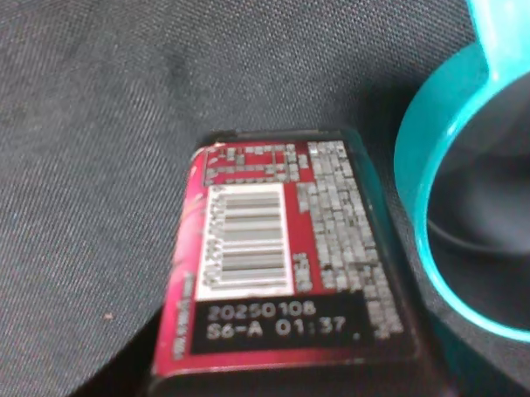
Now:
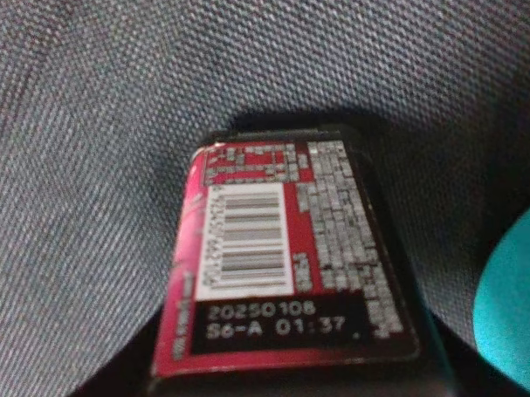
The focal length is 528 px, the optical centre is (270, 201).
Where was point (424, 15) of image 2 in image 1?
out of view
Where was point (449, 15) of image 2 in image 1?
out of view
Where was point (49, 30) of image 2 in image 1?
out of view
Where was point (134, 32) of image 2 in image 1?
out of view
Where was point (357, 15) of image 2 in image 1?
out of view
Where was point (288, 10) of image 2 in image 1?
out of view
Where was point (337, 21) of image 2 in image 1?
out of view
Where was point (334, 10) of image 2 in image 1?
out of view
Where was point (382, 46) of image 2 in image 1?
out of view
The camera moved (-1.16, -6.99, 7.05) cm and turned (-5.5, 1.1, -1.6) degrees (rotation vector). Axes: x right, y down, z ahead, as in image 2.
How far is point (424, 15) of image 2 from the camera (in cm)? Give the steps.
In image 1: out of view, so can't triangulate
Depth ~ 12.8 cm
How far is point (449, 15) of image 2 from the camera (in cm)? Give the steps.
In image 1: out of view, so can't triangulate
Depth ~ 12.8 cm
